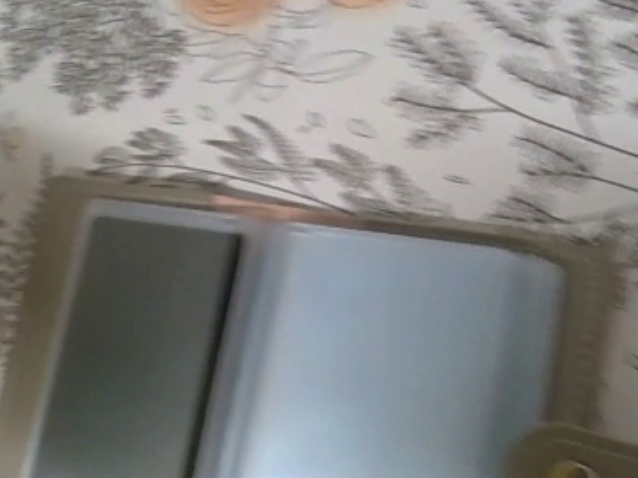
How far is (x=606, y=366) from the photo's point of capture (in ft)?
0.504

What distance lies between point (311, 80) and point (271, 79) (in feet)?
0.041

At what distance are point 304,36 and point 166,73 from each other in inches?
1.77

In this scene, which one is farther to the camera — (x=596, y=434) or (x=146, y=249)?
(x=146, y=249)

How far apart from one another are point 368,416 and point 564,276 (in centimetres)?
5.5

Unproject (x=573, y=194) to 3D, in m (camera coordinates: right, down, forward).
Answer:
(0.058, -0.010, 0.164)

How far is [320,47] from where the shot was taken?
0.194m

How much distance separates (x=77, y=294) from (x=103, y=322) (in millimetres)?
15

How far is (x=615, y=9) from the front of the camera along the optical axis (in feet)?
0.556

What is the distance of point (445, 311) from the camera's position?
0.167 m

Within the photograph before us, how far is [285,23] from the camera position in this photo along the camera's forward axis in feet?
0.654

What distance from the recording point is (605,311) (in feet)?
0.512

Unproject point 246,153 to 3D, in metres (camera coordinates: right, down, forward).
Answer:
(-0.021, -0.024, 0.195)

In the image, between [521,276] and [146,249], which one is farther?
[146,249]

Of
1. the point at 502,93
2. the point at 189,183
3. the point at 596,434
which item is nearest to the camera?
the point at 596,434

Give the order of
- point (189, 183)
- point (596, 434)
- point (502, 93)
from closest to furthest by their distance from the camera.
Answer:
point (596, 434) < point (502, 93) < point (189, 183)

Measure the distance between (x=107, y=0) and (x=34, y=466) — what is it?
14.7 centimetres

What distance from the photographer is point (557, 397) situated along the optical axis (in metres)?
0.155

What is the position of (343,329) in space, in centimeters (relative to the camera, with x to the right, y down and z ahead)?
(0.6, 2.2, 17.0)

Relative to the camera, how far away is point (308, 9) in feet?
0.648

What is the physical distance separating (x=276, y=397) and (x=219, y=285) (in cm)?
3.4

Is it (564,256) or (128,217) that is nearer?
(564,256)

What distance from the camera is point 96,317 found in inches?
7.61
